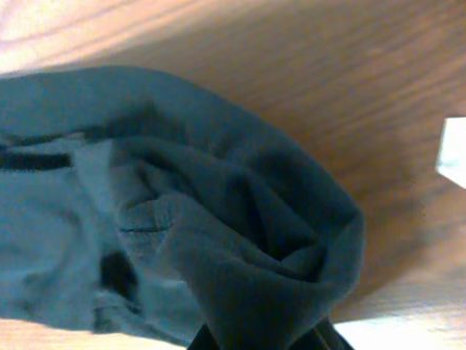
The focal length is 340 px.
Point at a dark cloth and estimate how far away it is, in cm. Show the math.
Location: (76, 240)
Endpoints: (147, 71), (149, 336)
Size in pixels = √((149 - 147)² + (336 - 71)²) = 265 px
True size ≈ 20.2 cm
Depth = focal length · true size / size in pixels = 340 · 20.2 / 265 = 25.9 cm
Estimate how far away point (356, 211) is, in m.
0.197
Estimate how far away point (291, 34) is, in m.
0.202
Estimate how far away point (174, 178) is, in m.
0.231
